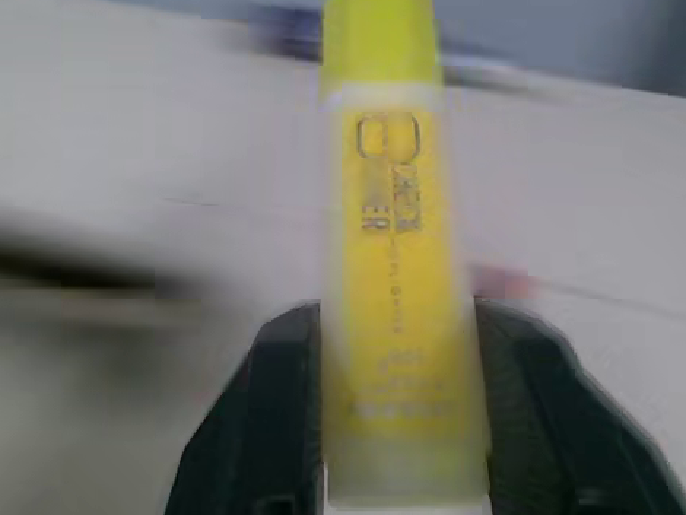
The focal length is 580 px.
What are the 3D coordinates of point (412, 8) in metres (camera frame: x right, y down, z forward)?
(0.015, -0.053, 0.124)

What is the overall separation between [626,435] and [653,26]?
3.399 feet

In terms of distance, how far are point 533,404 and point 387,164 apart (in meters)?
0.050

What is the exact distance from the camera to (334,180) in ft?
0.328

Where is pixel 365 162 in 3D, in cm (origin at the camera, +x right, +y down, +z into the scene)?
(0.4, -1.7, 10.2)

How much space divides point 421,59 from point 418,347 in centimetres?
6.1

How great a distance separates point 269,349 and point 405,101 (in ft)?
0.187

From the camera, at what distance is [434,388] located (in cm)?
8.2

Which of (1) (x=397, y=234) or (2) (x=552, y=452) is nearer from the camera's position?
(2) (x=552, y=452)

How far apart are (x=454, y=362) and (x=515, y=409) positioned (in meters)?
0.014

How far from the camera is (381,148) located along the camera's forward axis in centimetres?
10.3

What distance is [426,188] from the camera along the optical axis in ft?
0.324

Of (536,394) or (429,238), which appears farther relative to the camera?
(429,238)

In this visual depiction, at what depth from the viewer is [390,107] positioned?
4.26 inches

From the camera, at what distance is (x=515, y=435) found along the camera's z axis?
0.231 feet

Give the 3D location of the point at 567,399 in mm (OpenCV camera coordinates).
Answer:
(26, 17, 67)

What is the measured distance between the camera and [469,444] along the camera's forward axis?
0.079 metres

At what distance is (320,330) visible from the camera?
0.086 m

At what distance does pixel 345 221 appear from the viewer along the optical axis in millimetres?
96

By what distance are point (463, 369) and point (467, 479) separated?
0.015 metres
